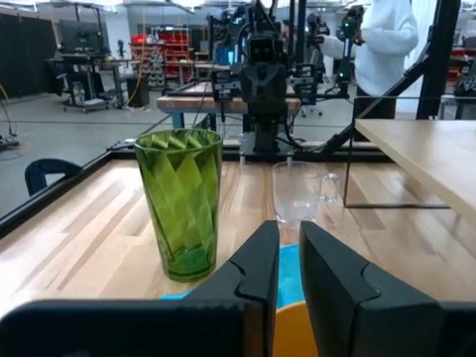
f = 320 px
please estimate depth for the blue cloth at pixel (289,284)
In metres, please. Round it. Leave out the unit.
0.34
please estimate depth for the green tumbler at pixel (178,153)
In metres, please. Round it. Leave out the unit.
0.31
Can you confirm the green tumbler lies to the right of the end effector? (Y/N)
N.
From the wrist camera's point of view, how high or low is the blue cloth at pixel (289,284) relative to the gripper's aim? In metres, please. Round it. Leave out the unit. Use signs: + is down.
0.16
